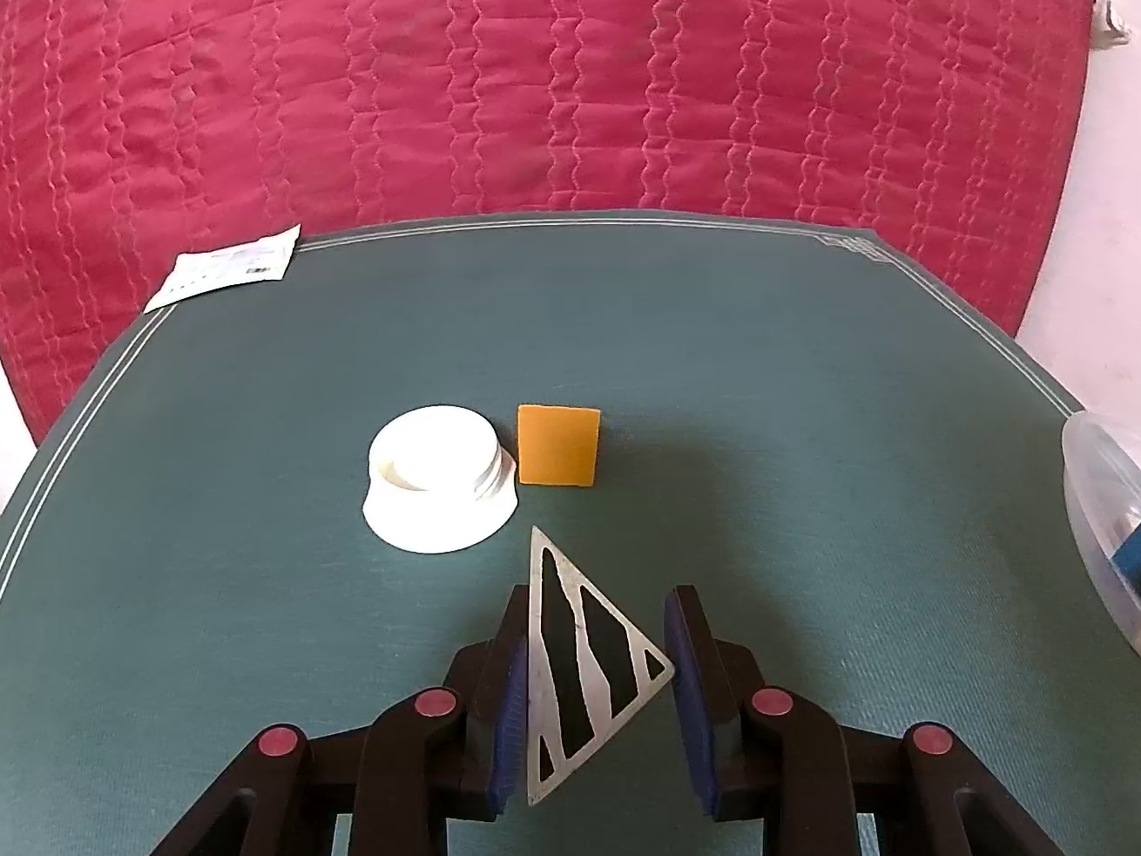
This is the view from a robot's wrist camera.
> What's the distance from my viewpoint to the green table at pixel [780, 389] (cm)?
About 28.5 cm
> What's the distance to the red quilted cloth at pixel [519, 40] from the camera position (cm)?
About 39.2 cm
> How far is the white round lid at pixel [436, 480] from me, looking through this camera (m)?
About 0.184 m
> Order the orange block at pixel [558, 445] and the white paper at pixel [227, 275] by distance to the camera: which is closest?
The orange block
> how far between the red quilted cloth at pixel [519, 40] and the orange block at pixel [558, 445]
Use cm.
About 44.5 cm
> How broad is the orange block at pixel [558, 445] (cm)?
About 3.1 cm
